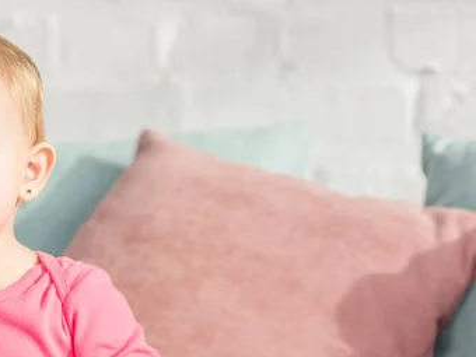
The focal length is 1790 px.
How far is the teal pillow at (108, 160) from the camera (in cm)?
186.0
